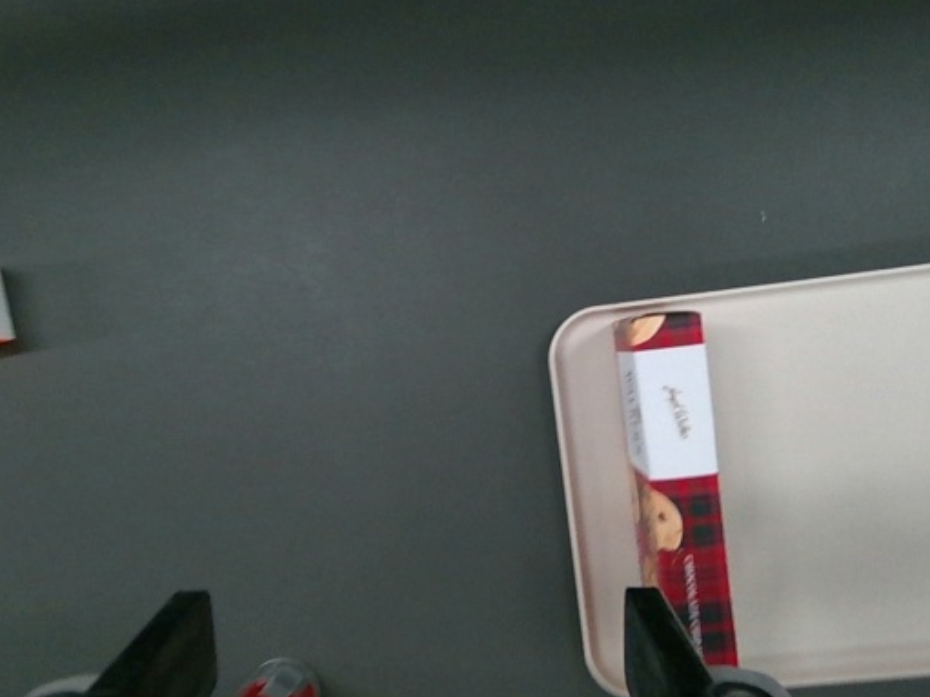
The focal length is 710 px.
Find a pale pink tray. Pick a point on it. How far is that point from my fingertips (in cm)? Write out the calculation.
Where the fingertips would meet: at (413, 592), depth: about 16.3 cm
Pale pink tray: at (859, 450), depth: about 45.2 cm
Forward = object depth - fingertip depth = 45.2 - 16.3 = 28.9 cm
Right of the fingertips: about 26.6 cm
Down from the fingertips: about 0.2 cm
Straight-line distance = sqrt(forward^2 + right^2 + down^2) = sqrt(28.9^2 + 26.6^2 + 0.2^2) = 39.3 cm
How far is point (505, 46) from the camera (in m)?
0.470
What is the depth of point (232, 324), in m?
0.490
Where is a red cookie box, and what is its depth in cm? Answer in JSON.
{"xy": [677, 464], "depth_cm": 37.3}
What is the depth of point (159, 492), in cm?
49.7
